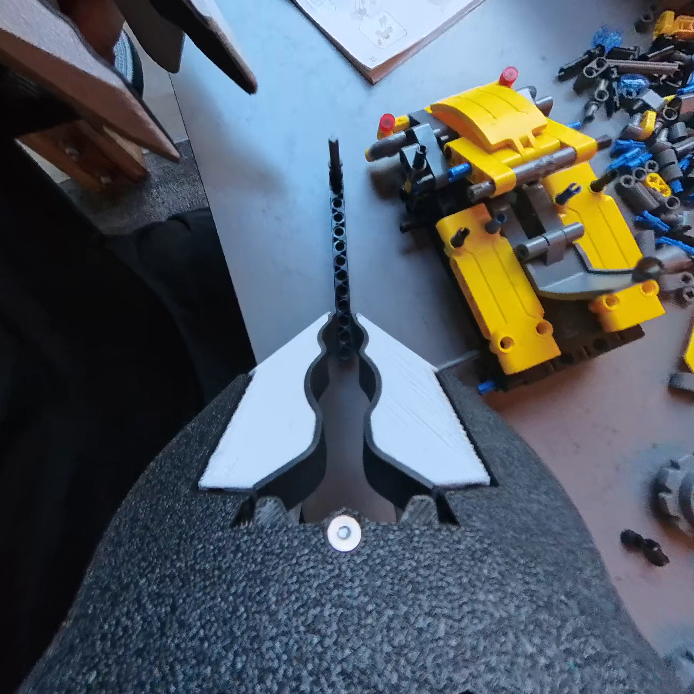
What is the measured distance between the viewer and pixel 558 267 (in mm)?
121

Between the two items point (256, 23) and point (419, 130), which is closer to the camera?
point (419, 130)

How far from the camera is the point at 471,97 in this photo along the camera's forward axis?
12.7 cm

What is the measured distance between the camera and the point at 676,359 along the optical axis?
0.148 metres

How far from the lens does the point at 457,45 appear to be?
0.173 m

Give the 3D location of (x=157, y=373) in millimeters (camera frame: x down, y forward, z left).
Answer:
(19, 204, 132)

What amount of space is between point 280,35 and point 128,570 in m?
0.259

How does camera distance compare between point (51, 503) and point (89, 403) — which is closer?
point (51, 503)

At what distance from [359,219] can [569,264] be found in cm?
10.1

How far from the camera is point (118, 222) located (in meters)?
0.904

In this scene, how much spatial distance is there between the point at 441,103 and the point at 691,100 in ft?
0.459

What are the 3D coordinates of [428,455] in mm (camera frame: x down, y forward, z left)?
(26, 70, -20)

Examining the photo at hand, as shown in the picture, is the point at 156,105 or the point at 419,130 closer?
the point at 419,130

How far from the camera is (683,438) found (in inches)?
5.66

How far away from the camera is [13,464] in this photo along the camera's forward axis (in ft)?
0.385

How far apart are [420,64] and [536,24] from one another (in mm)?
73

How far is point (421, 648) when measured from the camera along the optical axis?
40 millimetres
